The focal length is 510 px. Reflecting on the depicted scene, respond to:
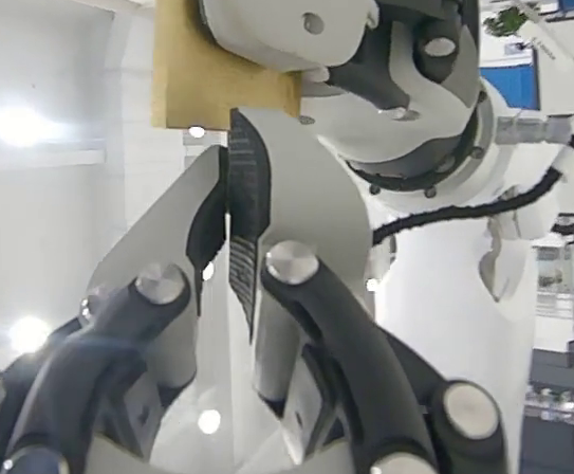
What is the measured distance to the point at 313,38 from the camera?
0.409 feet

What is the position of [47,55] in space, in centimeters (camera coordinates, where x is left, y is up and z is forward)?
(163.9, 125.9, 321.1)

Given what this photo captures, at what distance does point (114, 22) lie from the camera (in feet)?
11.224

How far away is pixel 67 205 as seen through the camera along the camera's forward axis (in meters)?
3.461

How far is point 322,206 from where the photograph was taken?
10.5 cm

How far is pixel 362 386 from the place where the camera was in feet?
0.277

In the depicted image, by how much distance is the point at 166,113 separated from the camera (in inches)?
4.98

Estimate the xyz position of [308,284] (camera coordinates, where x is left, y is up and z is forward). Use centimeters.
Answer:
(-0.4, -0.8, 9.5)

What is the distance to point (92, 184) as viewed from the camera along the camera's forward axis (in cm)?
359.1

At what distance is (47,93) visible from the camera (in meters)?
3.232

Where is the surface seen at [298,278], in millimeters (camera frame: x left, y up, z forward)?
(-3, -7, 95)

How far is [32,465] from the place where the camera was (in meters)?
0.068
